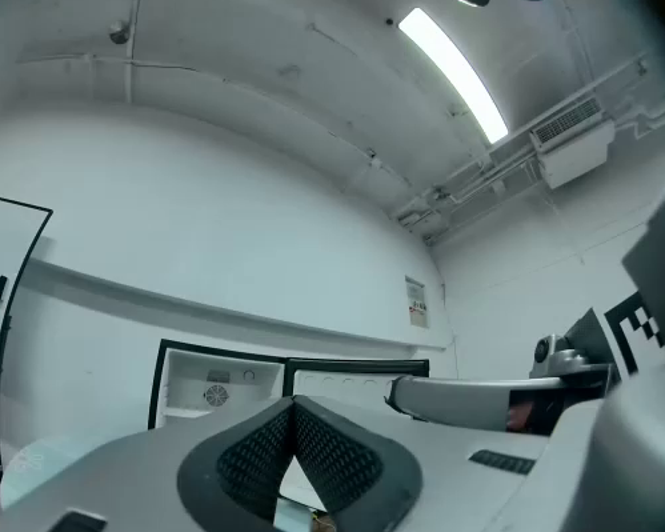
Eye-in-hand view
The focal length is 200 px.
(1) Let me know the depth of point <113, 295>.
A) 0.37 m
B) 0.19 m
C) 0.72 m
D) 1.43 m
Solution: C
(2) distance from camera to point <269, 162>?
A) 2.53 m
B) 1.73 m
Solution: B
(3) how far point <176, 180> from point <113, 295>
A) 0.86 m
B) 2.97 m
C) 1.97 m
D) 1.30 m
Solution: A
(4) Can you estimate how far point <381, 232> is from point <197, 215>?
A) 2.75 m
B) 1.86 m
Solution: B
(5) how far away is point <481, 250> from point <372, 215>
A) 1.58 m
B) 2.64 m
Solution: A
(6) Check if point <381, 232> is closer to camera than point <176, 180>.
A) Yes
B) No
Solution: B
